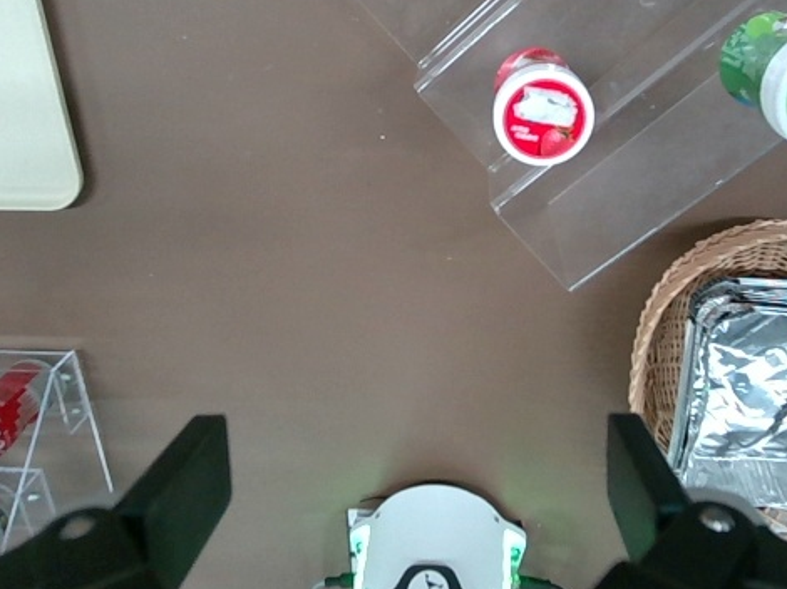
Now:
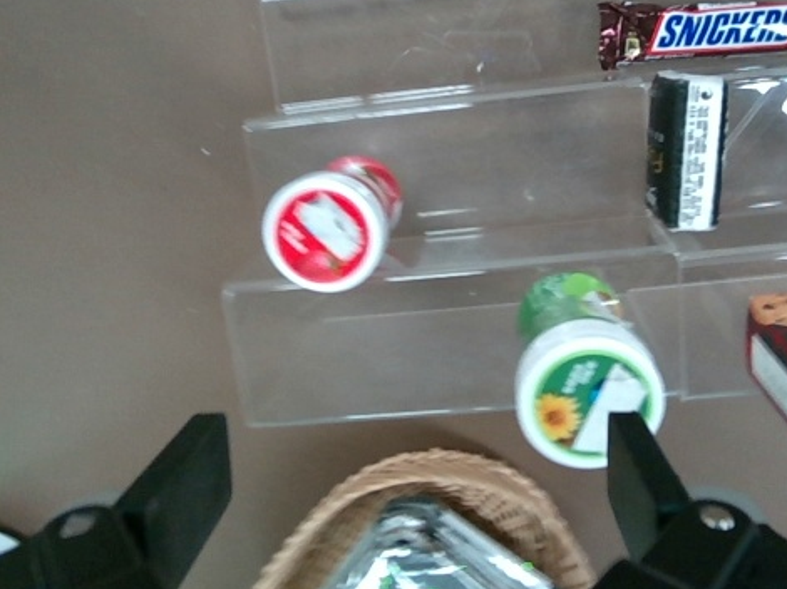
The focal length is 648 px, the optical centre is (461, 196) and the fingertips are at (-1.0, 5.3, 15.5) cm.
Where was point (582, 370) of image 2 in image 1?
out of view
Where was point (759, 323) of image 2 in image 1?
out of view
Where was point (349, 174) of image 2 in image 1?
[527, 65]
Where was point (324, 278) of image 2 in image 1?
[564, 148]
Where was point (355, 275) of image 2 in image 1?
[585, 130]
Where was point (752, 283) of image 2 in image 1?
out of view
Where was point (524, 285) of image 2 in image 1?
[708, 61]
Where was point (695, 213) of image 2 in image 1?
out of view
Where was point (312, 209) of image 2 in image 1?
[525, 104]
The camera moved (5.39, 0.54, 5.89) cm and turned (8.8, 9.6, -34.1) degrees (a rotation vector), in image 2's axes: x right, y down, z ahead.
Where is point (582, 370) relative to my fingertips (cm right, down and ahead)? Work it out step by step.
Match in image 1: out of view, so can't triangulate
Estimated depth ≈ 24.0 cm
Right of the camera = (x − centre x) × depth / focal length = (582 − 461) × 24.0 / 648 = 4.5 cm
Down from the camera = (y − centre y) × depth / focal length = (370 − 196) × 24.0 / 648 = 6.4 cm
From the fingertips = (right, down, depth) − fingertips = (4.5, 6.4, 24.0) − (-1.0, 5.3, 15.5) = (5.5, 1.1, 8.5) cm
Is that point where the fingertips would close? no
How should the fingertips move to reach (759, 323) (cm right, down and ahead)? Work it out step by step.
Match in image 1: out of view, so can't triangulate
Estimated depth ≈ 29.8 cm
Right of the camera = (x − centre x) × depth / focal length = (759 − 461) × 29.8 / 648 = 13.7 cm
Down from the camera = (y − centre y) × depth / focal length = (323 − 196) × 29.8 / 648 = 5.8 cm
From the fingertips = (right, down, depth) − fingertips = (13.7, 5.8, 29.8) − (-1.0, 5.3, 15.5) = (14.7, 0.5, 14.3) cm
Is that point where the fingertips would close? no
